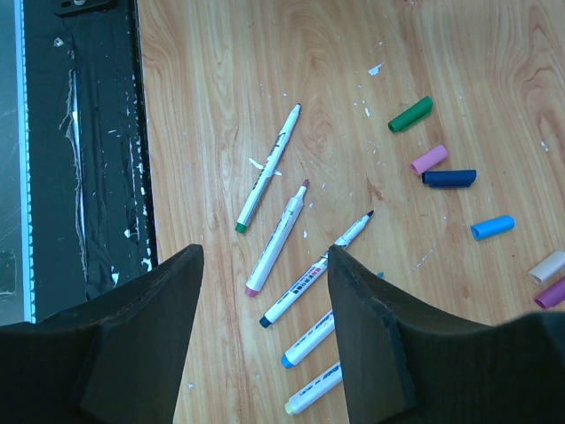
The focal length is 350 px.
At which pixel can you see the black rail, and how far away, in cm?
[77, 158], 33.7 cm

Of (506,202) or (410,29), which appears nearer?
(506,202)

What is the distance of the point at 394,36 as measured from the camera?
324mm

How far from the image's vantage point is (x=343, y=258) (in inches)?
4.96

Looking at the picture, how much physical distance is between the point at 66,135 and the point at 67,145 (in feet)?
0.034

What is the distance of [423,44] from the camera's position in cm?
32.0

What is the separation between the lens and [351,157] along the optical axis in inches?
12.26

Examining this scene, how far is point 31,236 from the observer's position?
0.330 metres

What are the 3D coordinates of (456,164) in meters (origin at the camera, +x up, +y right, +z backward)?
(0.042, 0.151, -0.301)

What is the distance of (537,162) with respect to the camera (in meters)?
0.294

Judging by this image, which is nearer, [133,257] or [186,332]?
[186,332]

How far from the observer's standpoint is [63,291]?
0.318 m

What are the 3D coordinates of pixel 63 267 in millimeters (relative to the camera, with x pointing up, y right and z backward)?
(-52, -207, -322)

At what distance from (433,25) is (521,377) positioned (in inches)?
14.29

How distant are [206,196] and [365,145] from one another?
0.153 meters

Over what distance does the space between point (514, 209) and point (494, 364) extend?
0.302 metres

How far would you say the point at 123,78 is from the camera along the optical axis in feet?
1.142

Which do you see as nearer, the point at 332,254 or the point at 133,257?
the point at 332,254
